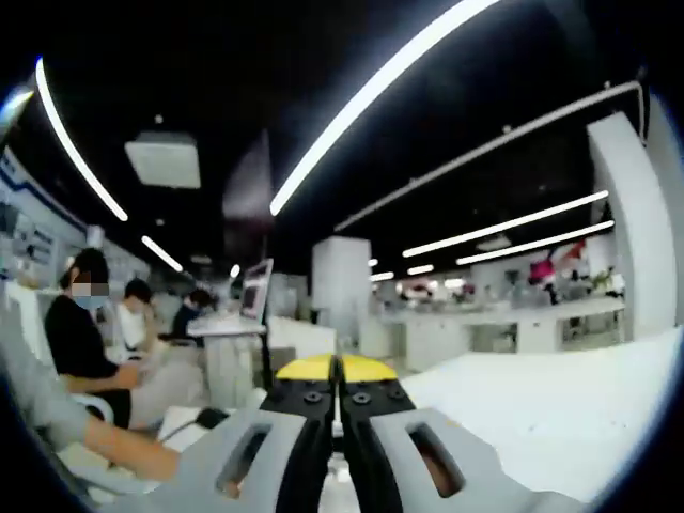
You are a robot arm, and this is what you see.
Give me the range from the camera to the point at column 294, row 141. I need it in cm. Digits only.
246.9
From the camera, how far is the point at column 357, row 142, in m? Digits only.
2.641
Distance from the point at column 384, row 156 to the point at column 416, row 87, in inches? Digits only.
47.7
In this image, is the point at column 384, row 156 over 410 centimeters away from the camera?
no
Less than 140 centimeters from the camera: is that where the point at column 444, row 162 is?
no
